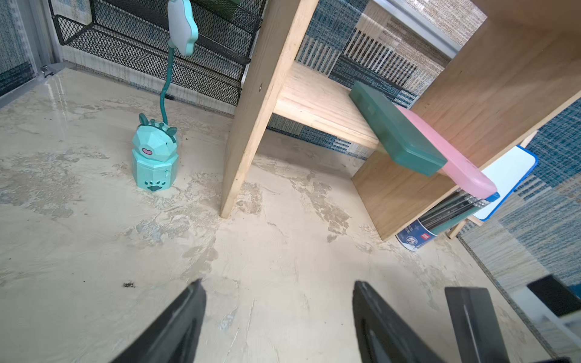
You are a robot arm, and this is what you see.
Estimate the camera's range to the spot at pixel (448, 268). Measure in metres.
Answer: about 0.520 m
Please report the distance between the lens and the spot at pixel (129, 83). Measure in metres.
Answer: about 0.494 m
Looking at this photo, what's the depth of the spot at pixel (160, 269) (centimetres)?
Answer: about 25.8 cm
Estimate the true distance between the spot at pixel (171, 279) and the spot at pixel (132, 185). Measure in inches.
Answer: about 6.2 in
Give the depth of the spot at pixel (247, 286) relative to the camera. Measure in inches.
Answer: about 11.3 in
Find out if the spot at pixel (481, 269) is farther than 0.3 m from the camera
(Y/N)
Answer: Y
